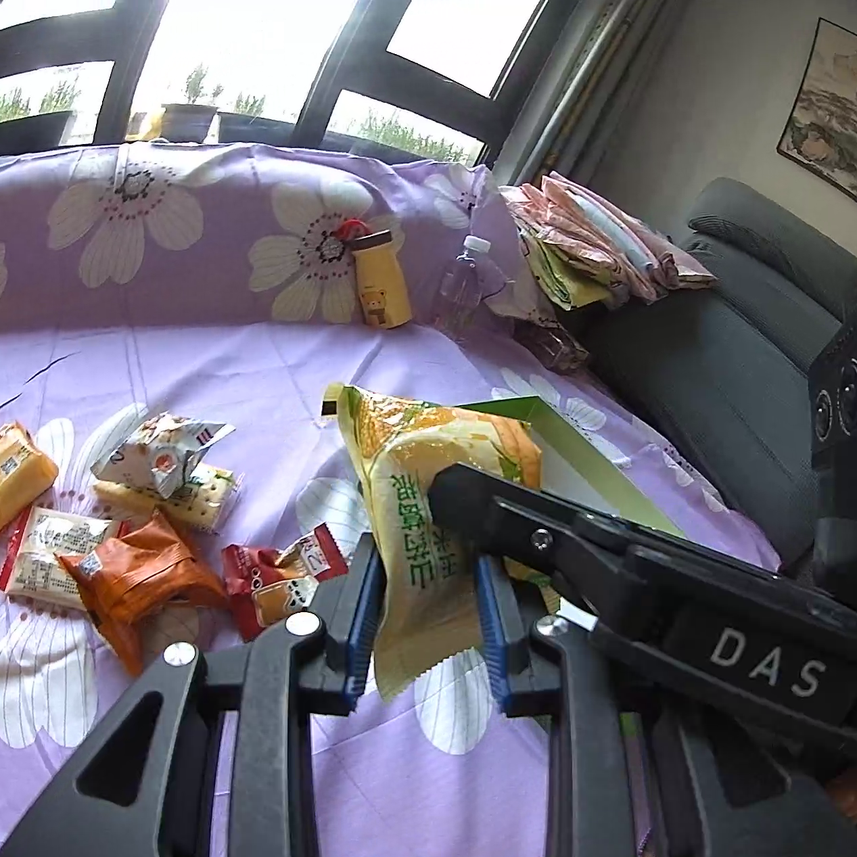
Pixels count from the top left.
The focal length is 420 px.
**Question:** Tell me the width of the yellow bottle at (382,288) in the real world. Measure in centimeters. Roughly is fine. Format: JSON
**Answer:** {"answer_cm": 7}

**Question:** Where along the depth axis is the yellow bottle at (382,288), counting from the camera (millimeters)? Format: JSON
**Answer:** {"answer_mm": 549}

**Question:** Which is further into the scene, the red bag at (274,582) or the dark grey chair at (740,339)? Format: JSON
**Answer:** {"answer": "dark grey chair"}

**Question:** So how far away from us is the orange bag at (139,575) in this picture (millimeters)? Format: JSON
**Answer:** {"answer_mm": 164}

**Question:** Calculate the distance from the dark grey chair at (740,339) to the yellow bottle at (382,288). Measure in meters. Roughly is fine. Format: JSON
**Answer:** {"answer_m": 0.74}

